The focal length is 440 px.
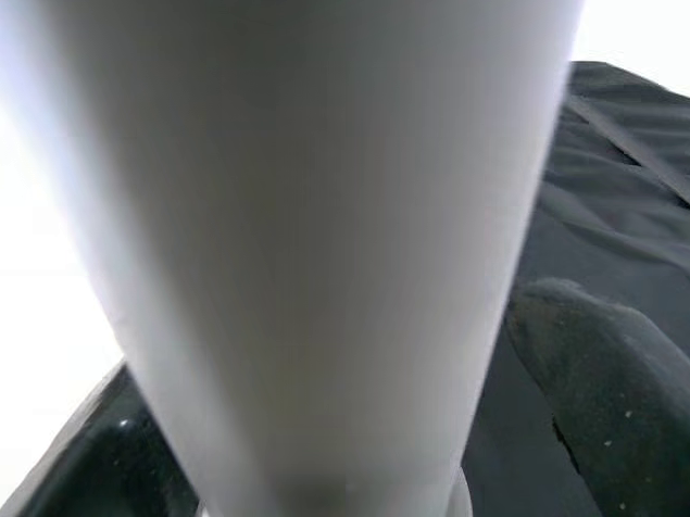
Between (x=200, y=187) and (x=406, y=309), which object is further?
(x=406, y=309)

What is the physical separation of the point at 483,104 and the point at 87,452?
0.07 metres

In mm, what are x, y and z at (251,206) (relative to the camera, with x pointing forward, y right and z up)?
(44, -9, 5)

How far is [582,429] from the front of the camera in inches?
2.74

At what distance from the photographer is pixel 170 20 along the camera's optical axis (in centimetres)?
3.8

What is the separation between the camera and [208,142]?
0.04 meters

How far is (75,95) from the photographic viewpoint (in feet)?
0.14

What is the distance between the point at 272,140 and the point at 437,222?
27 mm

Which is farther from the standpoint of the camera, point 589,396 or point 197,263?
point 589,396

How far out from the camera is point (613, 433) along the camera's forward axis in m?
0.06

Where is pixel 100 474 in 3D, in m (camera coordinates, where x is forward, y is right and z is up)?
(0.060, -0.033, -0.029)

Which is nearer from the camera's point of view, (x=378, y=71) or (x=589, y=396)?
(x=378, y=71)

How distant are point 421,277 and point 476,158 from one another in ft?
0.08

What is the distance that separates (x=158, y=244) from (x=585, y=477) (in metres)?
0.07

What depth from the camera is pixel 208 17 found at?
0.04 metres

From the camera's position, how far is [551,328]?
0.08 m

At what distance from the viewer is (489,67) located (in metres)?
0.06

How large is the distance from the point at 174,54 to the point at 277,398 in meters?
0.04

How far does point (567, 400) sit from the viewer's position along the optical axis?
0.07 meters

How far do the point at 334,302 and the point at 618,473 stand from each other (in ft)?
0.16

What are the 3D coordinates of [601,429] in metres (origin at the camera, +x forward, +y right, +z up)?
(0.066, 0.038, -0.026)
